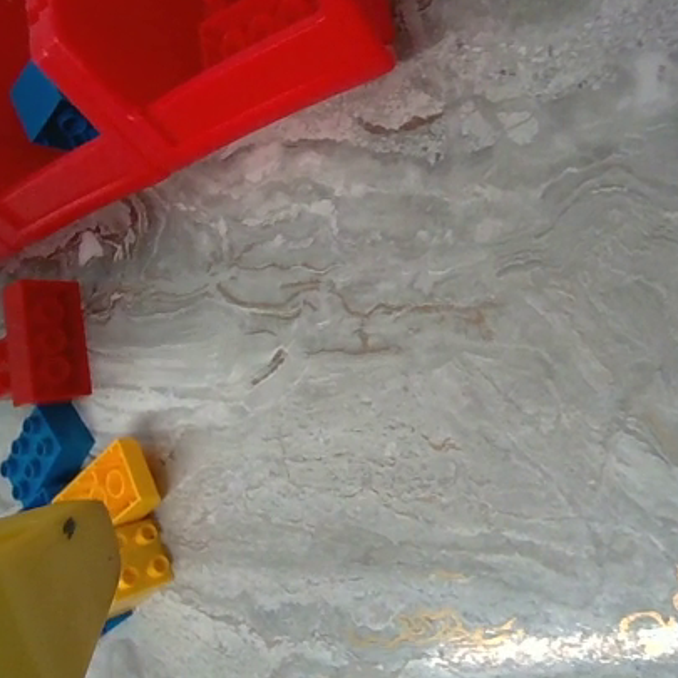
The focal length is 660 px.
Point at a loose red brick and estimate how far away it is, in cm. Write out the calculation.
Pixel: (44, 342)
Opposite edges: (24, 279), (35, 404)
Size in the image = √((35 − 24)² + (404 − 279)²) = 125 px
Real size ≈ 6.5 cm
Distance from the camera = focal length × real size ÷ size in the image = 660 × 6.5 ÷ 125 = 34.3 cm
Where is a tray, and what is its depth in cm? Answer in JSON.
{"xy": [144, 29], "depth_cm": 28.0}
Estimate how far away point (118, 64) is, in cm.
26.3
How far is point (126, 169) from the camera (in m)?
0.286
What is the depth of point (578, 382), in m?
0.218
